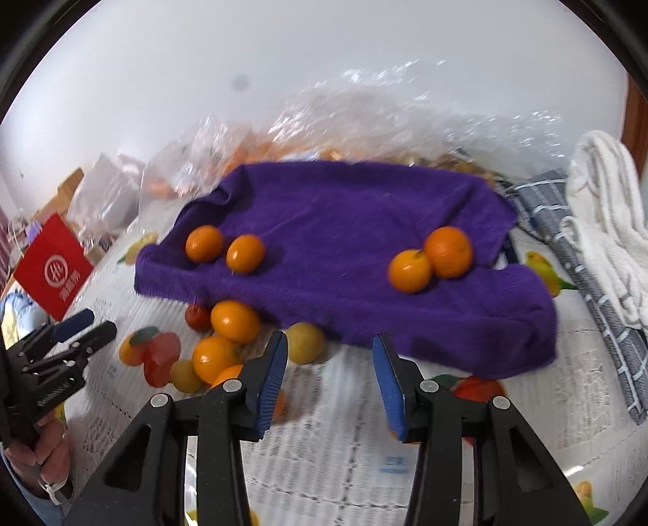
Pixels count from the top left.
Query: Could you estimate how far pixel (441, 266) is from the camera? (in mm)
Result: 174mm
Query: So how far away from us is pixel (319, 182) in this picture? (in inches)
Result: 11.8in
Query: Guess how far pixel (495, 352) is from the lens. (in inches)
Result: 5.0in
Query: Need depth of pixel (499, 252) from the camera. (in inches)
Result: 7.3in
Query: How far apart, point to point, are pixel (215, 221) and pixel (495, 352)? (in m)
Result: 0.304m
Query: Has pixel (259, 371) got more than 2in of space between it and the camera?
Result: yes
